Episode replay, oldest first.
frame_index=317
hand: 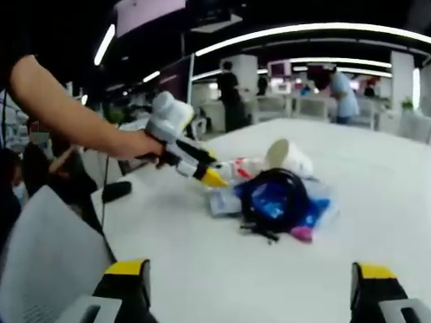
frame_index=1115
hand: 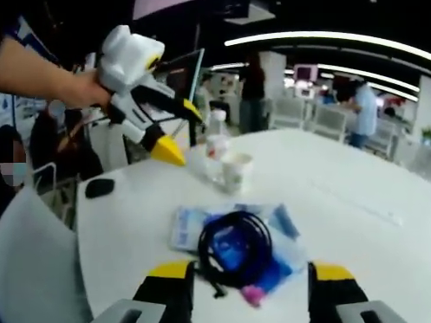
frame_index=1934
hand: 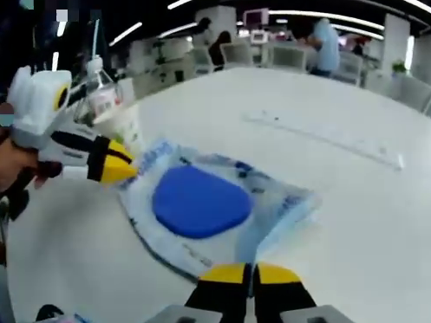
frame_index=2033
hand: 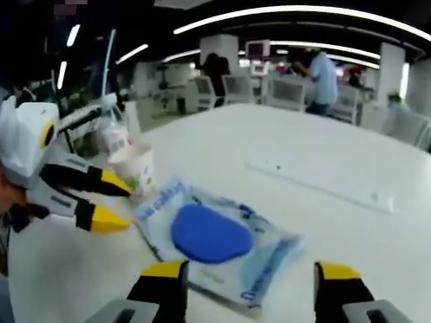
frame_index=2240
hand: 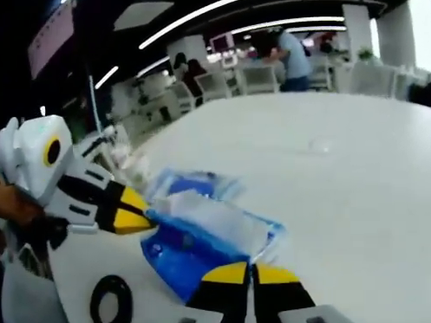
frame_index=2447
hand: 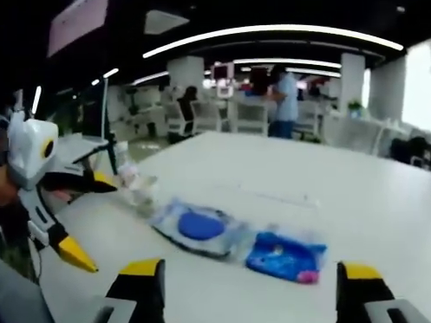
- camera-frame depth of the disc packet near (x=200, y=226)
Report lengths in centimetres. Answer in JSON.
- {"value_cm": 37.2}
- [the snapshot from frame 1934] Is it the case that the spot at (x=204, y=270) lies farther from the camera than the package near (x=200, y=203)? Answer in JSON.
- {"value": false}
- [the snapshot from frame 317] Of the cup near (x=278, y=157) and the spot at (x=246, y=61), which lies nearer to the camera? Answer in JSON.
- {"value": "cup near (x=278, y=157)"}
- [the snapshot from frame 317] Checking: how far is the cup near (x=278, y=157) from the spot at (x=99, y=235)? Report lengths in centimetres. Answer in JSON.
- {"value_cm": 37.8}
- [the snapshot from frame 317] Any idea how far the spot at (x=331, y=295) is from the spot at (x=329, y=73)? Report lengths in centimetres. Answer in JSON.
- {"value_cm": 289.3}
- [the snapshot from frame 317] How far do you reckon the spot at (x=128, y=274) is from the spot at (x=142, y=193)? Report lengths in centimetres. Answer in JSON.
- {"value_cm": 38.9}
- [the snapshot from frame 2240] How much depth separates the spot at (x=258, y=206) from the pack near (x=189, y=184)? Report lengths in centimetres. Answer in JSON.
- {"value_cm": 10.0}
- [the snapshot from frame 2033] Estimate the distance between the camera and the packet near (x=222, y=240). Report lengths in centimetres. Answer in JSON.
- {"value_cm": 19.5}
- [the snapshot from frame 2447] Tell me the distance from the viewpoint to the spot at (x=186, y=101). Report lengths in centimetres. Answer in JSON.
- {"value_cm": 281.2}
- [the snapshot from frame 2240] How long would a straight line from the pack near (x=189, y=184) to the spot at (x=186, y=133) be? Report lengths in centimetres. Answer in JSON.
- {"value_cm": 37.5}
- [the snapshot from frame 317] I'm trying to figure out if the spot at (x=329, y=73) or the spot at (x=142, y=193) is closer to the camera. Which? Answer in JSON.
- {"value": "spot at (x=142, y=193)"}
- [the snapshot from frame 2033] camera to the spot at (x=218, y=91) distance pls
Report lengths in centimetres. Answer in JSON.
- {"value_cm": 264.5}
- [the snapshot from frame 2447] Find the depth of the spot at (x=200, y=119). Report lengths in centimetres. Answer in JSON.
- {"value_cm": 282.1}
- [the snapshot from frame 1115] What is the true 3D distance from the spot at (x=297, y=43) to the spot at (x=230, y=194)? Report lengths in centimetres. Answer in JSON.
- {"value_cm": 557.7}
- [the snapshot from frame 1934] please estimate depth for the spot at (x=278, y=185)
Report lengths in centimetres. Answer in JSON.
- {"value_cm": 16.0}
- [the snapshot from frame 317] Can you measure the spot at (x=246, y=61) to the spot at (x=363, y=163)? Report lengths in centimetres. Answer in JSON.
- {"value_cm": 550.7}
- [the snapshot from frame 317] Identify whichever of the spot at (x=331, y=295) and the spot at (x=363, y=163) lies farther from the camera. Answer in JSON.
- {"value": "spot at (x=363, y=163)"}
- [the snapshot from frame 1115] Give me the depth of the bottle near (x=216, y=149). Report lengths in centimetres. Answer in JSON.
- {"value_cm": 44.4}
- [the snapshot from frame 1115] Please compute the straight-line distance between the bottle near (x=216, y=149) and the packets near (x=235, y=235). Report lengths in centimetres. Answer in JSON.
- {"value_cm": 23.4}
